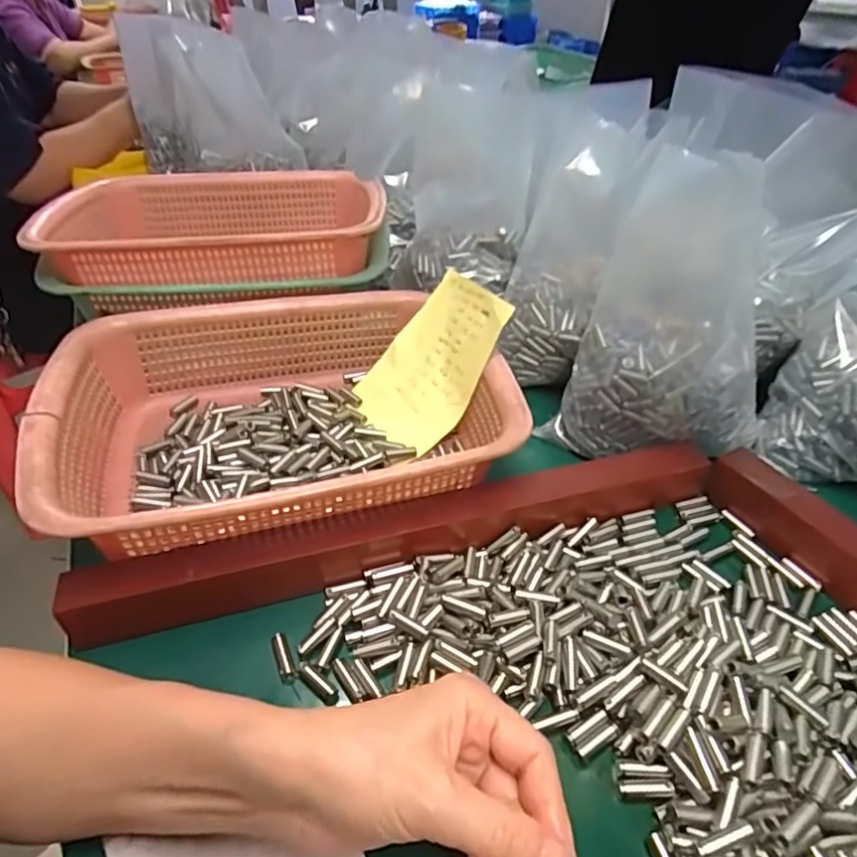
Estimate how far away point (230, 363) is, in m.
0.364
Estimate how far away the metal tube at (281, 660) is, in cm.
30.8
